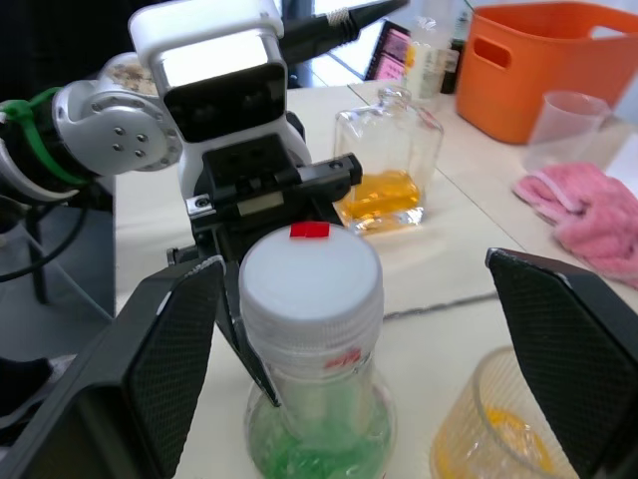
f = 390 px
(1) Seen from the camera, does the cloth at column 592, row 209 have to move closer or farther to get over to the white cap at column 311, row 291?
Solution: Closer.
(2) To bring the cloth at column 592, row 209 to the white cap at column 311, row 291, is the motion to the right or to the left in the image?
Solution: Left.
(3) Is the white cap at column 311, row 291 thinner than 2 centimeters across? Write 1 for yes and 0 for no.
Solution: 0
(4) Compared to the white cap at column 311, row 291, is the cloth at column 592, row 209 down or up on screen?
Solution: Up.
